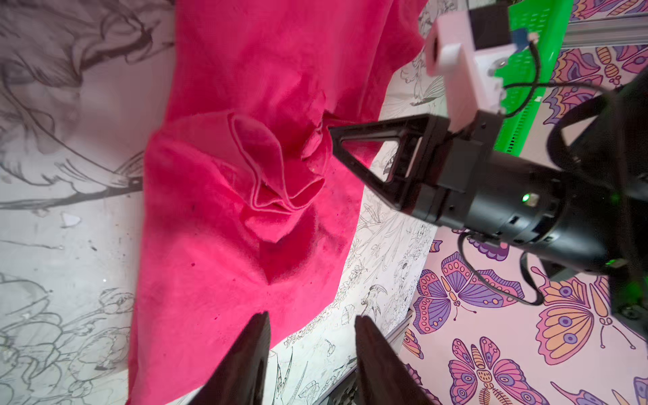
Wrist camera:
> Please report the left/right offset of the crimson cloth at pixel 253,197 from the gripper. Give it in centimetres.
3.4 left
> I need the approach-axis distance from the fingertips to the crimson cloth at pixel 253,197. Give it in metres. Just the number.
0.051
